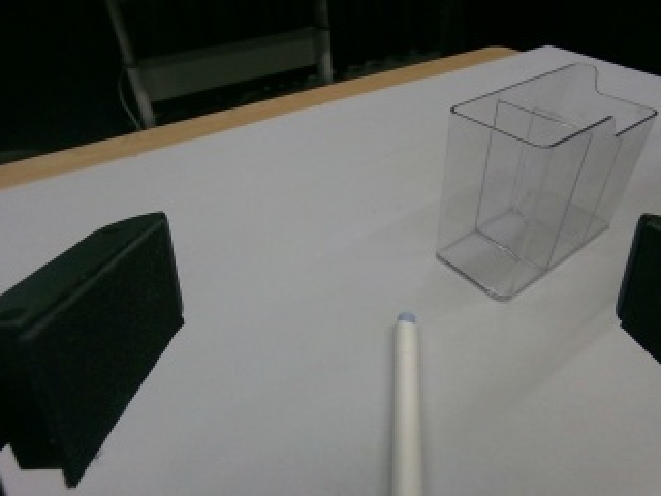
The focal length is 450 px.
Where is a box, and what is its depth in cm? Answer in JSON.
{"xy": [542, 187], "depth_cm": 22.1}
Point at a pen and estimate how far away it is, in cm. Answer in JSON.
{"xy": [403, 404], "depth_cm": 21.0}
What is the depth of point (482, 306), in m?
0.271
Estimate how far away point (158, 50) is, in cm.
189.9
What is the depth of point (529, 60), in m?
0.625
